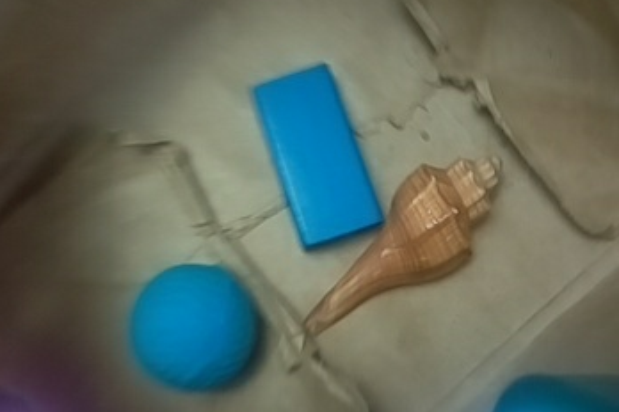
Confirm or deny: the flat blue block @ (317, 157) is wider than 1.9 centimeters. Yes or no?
Yes.
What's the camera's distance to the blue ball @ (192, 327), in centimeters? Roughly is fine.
Approximately 19 centimeters.
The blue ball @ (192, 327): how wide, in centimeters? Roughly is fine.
Just about 4 centimeters.
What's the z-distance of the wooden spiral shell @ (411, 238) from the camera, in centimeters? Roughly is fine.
Approximately 19 centimeters.
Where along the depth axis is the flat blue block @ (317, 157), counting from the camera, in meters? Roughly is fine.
The flat blue block @ (317, 157) sits about 0.21 meters away.
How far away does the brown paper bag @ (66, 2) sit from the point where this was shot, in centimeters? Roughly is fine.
The depth is 19 centimeters.
